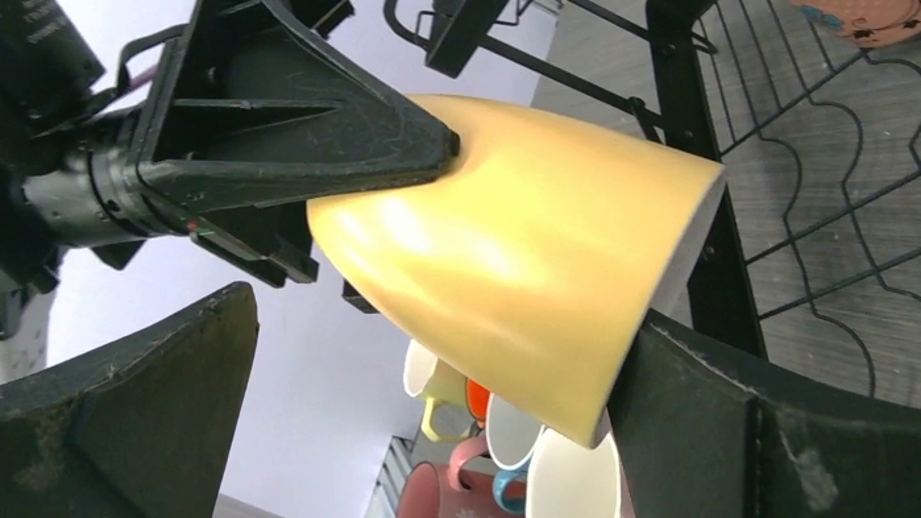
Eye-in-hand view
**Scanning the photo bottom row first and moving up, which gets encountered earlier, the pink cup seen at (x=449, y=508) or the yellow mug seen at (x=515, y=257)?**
the pink cup

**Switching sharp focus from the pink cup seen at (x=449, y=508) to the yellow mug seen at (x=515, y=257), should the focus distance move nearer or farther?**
nearer

